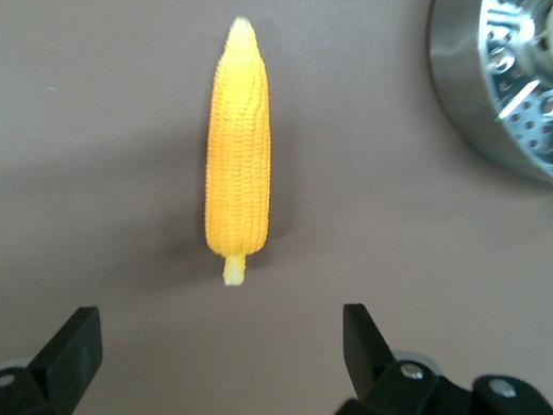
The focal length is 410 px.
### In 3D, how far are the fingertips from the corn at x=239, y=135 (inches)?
Around 5.9 inches, I'd say.

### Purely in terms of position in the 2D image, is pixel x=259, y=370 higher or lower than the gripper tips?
In the 2D image, pixel x=259, y=370 appears lower than the gripper tips.

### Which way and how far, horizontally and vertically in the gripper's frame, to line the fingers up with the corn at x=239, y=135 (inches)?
Move 0.2 inches right and 2.5 inches up.

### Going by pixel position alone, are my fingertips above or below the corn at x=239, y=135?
In the shot, the fingertips are below the corn at x=239, y=135.

